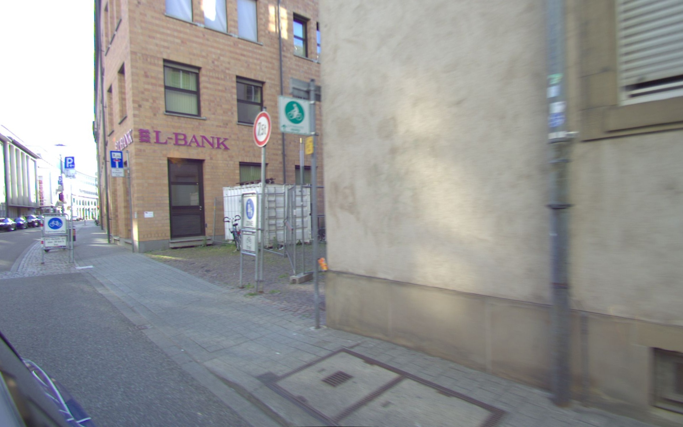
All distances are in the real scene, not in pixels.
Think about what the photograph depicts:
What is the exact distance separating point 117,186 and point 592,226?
778 inches

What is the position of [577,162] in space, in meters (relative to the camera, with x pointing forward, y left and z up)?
(2.35, -1.60, 0.32)

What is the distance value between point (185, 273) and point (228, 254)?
3.51m

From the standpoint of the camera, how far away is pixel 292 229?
8625mm

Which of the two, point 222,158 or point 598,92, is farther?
point 222,158

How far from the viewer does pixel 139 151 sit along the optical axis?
13205 millimetres

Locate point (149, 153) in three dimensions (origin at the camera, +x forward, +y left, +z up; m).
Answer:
(13.45, 7.06, 2.18)

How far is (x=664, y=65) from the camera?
88.7 inches

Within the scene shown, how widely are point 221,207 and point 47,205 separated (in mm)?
83547

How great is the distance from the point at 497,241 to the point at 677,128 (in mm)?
1275

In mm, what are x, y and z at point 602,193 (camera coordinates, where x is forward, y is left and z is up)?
(2365, -1774, 125)

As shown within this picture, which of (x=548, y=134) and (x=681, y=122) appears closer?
(x=681, y=122)

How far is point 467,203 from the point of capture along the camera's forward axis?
306 cm

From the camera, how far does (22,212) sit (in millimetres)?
58000

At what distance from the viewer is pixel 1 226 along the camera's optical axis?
3860 centimetres

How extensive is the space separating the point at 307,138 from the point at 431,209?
1.79 meters

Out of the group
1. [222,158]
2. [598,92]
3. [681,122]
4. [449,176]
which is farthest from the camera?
[222,158]

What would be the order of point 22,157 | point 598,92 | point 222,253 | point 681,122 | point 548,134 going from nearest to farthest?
point 681,122 < point 598,92 < point 548,134 < point 222,253 < point 22,157

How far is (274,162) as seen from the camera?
1696cm

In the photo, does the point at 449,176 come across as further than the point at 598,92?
Yes

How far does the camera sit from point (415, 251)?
346cm

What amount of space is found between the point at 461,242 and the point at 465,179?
0.53 meters

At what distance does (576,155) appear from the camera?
2.35 meters
